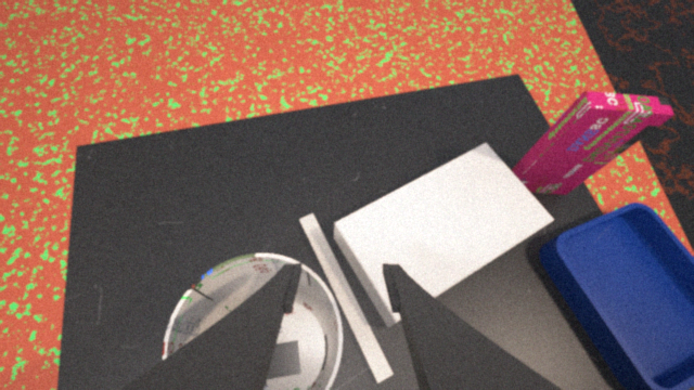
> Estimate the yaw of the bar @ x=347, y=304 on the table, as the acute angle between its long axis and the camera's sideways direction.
63°
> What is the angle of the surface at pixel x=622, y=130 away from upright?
0°
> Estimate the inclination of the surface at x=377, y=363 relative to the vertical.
89°
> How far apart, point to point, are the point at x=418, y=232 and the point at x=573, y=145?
10 centimetres
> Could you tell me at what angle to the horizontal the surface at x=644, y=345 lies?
0°
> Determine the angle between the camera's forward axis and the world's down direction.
26°
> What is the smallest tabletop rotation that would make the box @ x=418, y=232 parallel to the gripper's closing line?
31°
